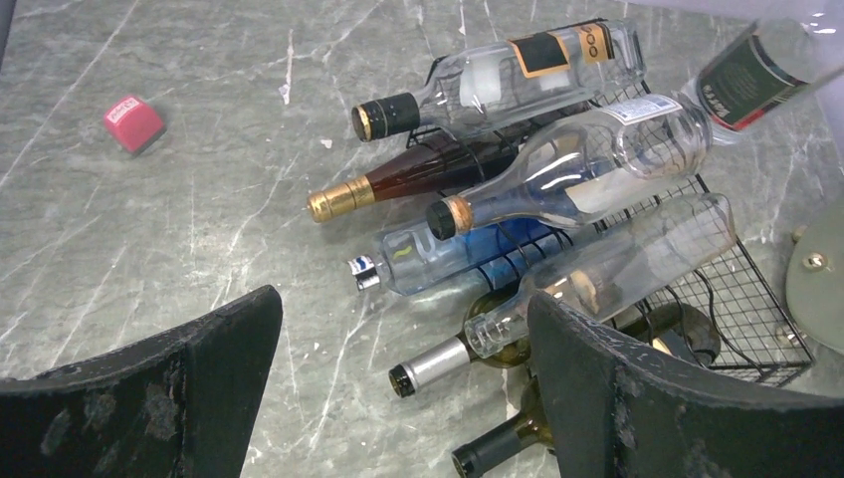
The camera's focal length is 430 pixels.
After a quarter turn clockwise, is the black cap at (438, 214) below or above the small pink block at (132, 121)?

below

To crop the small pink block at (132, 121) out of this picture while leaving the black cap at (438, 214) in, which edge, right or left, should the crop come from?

left

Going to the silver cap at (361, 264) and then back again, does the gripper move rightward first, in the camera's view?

no

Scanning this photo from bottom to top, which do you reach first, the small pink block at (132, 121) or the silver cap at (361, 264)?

the silver cap

